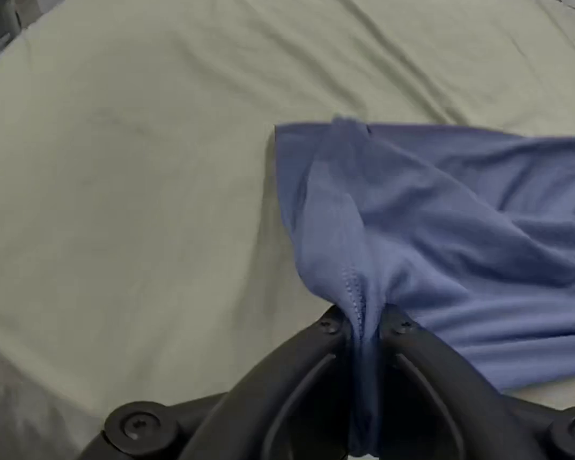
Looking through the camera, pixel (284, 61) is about 31cm away.
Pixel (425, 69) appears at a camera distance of 30cm.
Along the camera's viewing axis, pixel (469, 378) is 6cm out.
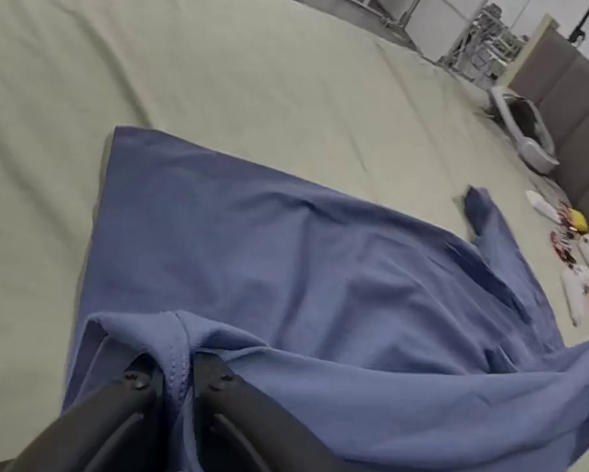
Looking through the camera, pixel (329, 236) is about 36cm away.
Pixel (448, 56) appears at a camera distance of 266cm.
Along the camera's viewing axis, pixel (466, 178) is 62cm out.
